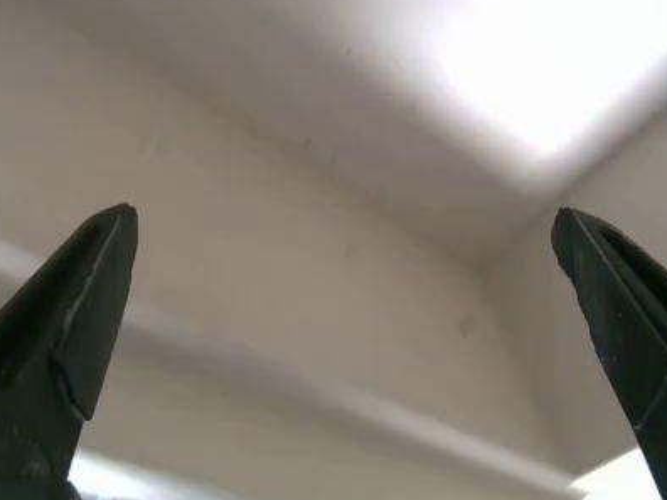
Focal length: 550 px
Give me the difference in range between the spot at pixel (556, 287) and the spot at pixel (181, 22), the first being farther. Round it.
around 0.05 meters

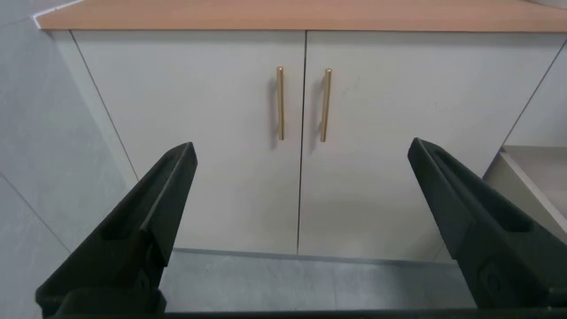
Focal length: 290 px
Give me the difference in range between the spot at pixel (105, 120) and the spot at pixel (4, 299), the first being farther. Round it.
around 0.16 meters

